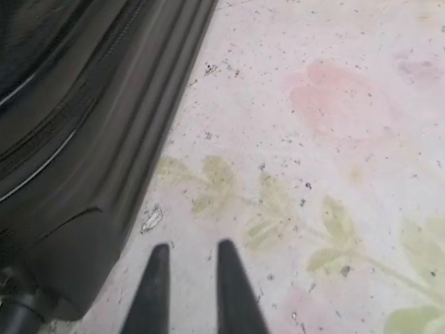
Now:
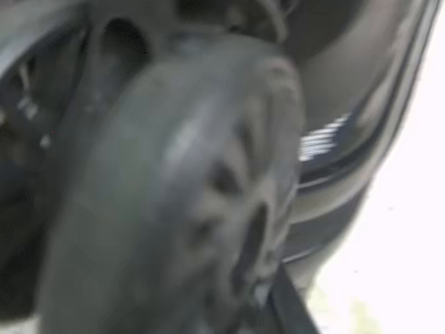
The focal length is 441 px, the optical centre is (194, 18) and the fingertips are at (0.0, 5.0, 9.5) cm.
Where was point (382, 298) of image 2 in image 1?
[232, 147]
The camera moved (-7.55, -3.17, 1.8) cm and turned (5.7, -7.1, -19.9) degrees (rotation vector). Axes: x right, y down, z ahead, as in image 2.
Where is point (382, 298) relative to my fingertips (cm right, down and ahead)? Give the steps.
Match in image 1: (232, 147)
Lens distortion: small
Without the rotation = (232, 147) rotated by (-5.7, 7.1, 19.9) degrees = (233, 213)
Shift in x = 233 - 382 = -149 px
Pixels from centre = 233 - 194 = 39 px
Depth = (focal length * move right - pixels from centre * move ahead) / shift = (441 * (-7.55) - 39 * 1.8) / (-149) = (-3329.55 - 70.2) / (-149) = -3399.75 / (-149) = 22.8 cm
Right of the camera ≈ 9.7 cm
Down from the camera ≈ 13.6 cm
From the fingertips = (right, down, depth) - fingertips = (9.7, 13.6, 22.8) - (0.0, 5.0, 9.5) = (9.7, 8.6, 13.3) cm
Between the fingers? no
